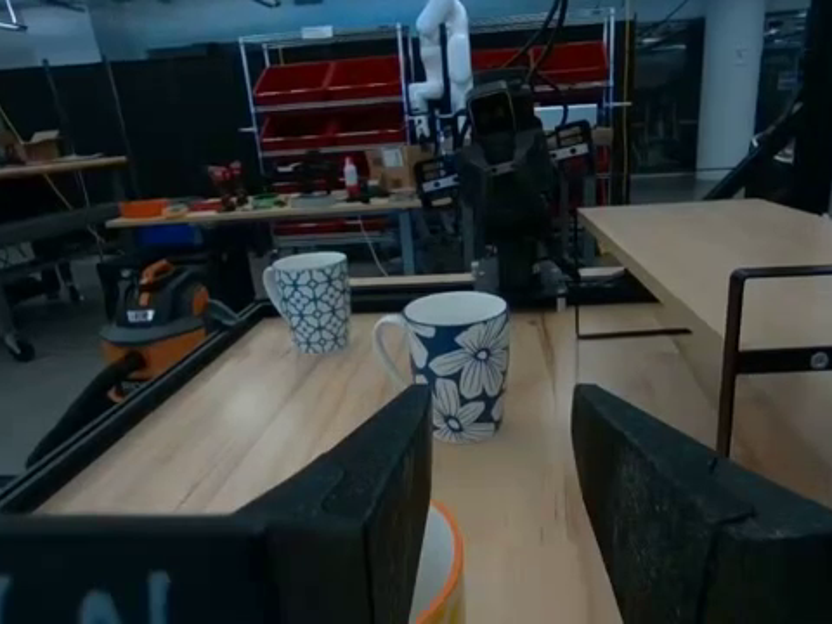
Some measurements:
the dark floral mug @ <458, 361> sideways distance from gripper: left by 1.4 cm
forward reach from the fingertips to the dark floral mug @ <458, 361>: 28.8 cm
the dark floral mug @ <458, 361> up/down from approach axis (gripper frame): down by 11.9 cm
